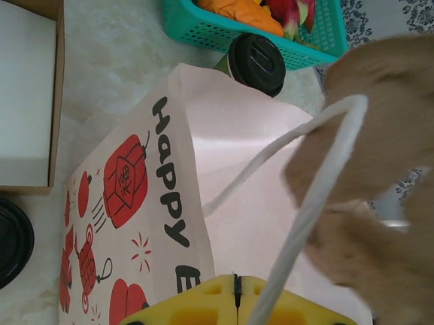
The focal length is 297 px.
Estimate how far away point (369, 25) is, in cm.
61.7
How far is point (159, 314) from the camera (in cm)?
6.8
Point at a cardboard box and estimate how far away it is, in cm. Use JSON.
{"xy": [30, 91], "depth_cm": 31.0}
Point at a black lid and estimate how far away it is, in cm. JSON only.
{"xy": [256, 64], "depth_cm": 36.4}
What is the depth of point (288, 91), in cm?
58.4
